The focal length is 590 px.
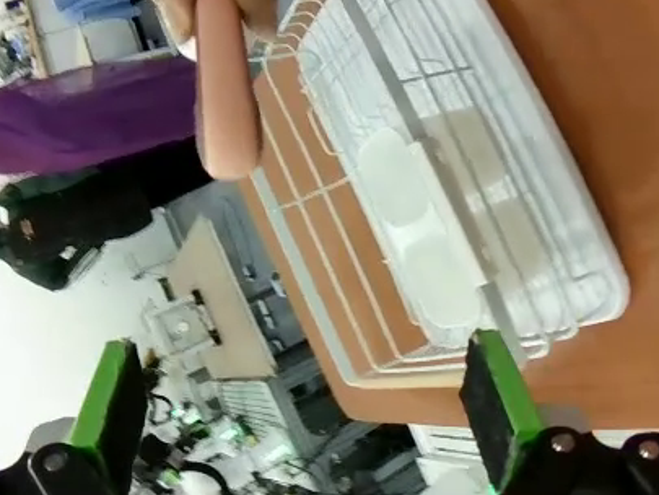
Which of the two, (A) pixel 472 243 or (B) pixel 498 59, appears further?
(B) pixel 498 59

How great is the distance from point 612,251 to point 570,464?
1.228 feet

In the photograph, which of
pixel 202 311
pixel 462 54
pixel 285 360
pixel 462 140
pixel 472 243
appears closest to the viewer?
pixel 472 243

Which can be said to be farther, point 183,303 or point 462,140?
point 183,303

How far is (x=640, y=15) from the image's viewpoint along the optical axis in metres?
0.353

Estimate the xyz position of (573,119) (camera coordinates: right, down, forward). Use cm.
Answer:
(19.6, -10.0, 43.9)

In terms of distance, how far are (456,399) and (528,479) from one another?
0.686 meters

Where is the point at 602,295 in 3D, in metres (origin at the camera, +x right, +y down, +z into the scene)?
(0.221, 0.042, 0.445)

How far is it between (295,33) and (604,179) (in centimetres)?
49.3

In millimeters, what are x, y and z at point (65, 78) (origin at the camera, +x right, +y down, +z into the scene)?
(-1035, -649, 2093)

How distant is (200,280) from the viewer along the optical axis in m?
2.387

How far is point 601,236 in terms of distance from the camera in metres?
0.430

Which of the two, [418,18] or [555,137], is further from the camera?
[418,18]

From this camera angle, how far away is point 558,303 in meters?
0.440

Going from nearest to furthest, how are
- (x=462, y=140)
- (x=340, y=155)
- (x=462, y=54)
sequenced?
(x=462, y=140), (x=462, y=54), (x=340, y=155)

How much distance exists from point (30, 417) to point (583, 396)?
13.690 feet

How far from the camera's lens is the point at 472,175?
42.2 centimetres

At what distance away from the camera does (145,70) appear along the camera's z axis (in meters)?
2.152

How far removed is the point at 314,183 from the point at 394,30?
0.359 meters

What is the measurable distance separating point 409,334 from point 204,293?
1.736 meters

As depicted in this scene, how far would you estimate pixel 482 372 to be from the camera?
0.145 meters

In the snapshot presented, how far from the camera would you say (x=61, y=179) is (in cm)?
281.4

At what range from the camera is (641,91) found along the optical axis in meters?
0.378
